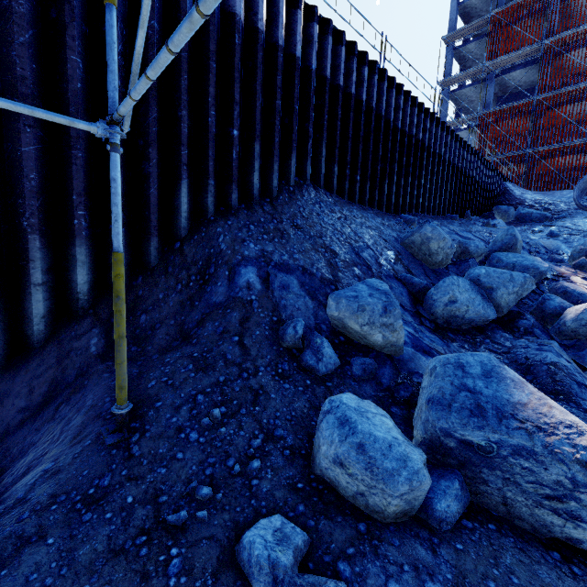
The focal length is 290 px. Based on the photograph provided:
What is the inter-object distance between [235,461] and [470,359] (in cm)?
224

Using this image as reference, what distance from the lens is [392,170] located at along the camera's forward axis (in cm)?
954

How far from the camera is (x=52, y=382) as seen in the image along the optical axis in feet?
12.2

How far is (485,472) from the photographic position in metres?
2.10

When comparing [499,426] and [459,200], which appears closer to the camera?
[499,426]

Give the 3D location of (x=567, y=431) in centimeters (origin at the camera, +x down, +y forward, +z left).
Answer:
(89, 189, -177)

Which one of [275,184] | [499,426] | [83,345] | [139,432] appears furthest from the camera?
[275,184]

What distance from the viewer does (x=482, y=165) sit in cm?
1535

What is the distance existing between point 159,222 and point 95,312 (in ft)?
5.60

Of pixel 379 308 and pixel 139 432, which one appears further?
pixel 379 308

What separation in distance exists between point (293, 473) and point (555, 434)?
188 centimetres

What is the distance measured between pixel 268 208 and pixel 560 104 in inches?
1244

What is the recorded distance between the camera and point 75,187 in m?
4.07

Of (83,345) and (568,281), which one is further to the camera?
(568,281)

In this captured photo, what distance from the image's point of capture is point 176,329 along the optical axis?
426 cm

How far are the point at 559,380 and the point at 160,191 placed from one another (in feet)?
21.7

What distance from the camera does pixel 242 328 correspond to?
400 cm

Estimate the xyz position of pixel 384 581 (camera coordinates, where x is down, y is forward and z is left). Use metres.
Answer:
(1.65, 1.68, -0.52)

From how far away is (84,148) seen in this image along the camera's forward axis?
412 cm

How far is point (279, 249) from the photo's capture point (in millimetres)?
5352

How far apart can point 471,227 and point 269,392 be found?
37.7 ft

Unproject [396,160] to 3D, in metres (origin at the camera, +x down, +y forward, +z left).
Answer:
(-4.33, 9.52, -3.35)

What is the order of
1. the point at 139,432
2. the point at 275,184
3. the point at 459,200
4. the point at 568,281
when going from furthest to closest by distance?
the point at 459,200 → the point at 568,281 → the point at 275,184 → the point at 139,432
